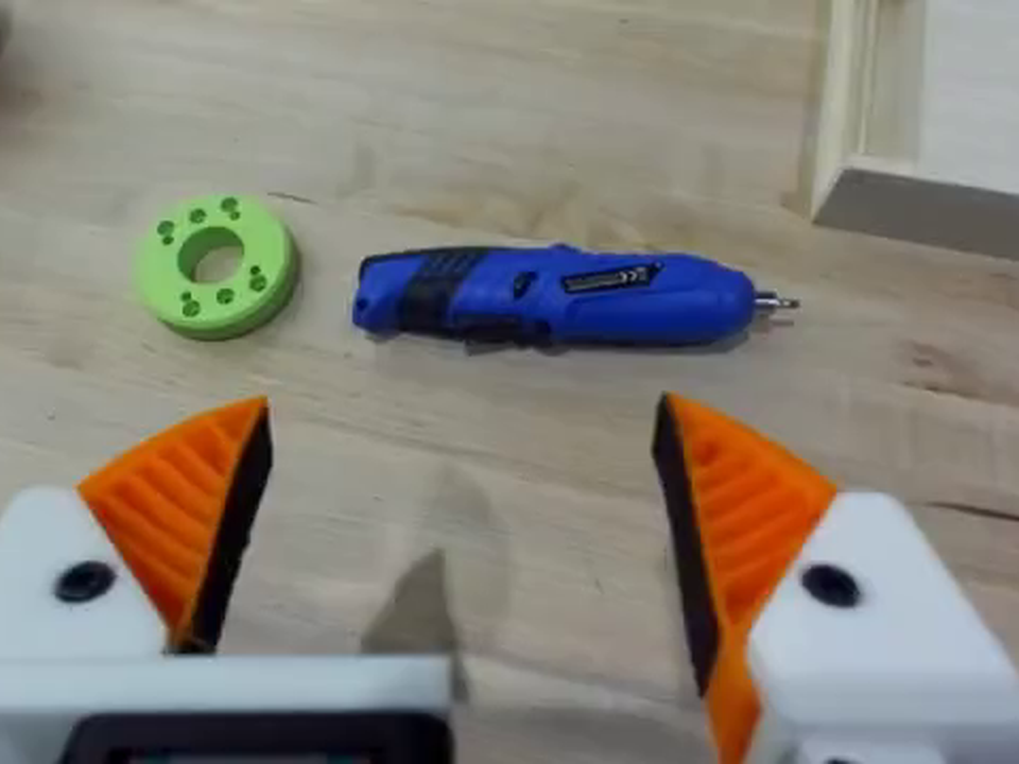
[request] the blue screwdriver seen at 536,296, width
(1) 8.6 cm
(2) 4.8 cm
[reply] (2)
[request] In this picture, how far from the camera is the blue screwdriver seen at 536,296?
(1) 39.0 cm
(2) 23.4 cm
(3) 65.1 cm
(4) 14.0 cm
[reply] (1)
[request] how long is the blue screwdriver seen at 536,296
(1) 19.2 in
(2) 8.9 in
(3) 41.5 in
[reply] (2)
